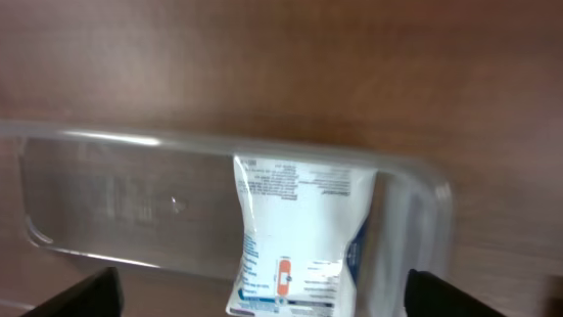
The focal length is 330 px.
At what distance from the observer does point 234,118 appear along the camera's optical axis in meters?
0.235

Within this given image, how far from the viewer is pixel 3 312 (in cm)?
29.9

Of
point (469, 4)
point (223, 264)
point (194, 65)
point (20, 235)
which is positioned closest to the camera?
point (469, 4)

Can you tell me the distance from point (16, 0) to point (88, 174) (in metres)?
0.141

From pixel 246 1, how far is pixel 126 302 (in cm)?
25.8

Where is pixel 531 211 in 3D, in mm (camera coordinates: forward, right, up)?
(217, 162, -34)

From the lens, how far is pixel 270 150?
235mm

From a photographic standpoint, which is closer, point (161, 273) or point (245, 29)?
point (245, 29)

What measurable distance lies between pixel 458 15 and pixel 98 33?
9.62 inches

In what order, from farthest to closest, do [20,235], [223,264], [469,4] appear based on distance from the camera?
[20,235] → [223,264] → [469,4]

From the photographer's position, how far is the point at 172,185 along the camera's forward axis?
25.1cm

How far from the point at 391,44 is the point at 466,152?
8.5cm

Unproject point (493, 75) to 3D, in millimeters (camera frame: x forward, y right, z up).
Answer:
(207, 130, 51)

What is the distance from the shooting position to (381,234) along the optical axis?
23.4cm

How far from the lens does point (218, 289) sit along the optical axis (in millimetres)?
261

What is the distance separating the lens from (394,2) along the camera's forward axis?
208mm

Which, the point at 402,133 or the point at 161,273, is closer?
the point at 402,133

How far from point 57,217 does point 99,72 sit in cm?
12.9

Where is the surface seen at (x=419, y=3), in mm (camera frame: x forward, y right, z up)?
(206, 85, 95)

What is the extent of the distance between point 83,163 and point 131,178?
43mm

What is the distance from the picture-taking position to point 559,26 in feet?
0.649

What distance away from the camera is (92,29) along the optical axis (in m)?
0.239

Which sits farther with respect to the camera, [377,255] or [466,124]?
[377,255]
